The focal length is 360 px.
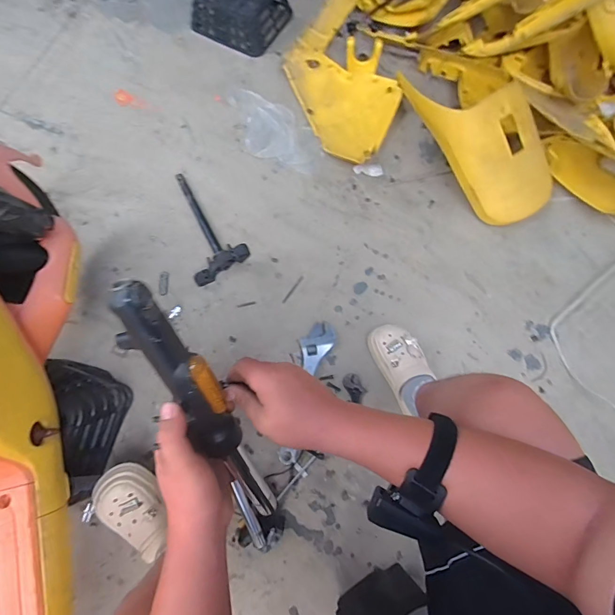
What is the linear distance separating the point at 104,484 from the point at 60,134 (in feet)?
3.65

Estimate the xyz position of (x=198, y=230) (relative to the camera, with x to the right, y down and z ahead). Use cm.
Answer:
(-31.2, -22.0, 103.4)

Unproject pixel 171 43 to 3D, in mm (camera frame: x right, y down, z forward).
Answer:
(-494, -960, 1308)

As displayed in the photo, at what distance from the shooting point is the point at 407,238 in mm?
1044

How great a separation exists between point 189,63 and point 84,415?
120.1 cm

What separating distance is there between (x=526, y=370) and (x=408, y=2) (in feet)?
4.33

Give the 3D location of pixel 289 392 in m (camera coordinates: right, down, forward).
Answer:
(-0.018, 0.084, 0.358)

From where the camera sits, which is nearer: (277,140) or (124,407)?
(124,407)

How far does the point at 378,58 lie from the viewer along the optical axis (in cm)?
121.0

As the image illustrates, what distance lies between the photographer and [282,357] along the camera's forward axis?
3.074 feet

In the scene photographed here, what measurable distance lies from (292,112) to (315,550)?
123.7 centimetres

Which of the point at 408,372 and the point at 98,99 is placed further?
the point at 98,99

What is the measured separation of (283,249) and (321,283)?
0.15 metres

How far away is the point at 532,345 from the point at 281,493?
0.74 m

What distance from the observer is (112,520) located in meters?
0.70

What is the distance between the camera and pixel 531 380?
91.8cm

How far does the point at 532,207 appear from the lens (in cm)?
103.5

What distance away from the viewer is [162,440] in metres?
0.32

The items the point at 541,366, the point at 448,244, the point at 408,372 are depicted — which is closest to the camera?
the point at 408,372

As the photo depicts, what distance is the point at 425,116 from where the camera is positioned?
1031 millimetres

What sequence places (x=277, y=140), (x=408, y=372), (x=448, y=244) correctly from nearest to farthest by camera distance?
(x=408, y=372)
(x=448, y=244)
(x=277, y=140)

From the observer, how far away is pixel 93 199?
1.11 m
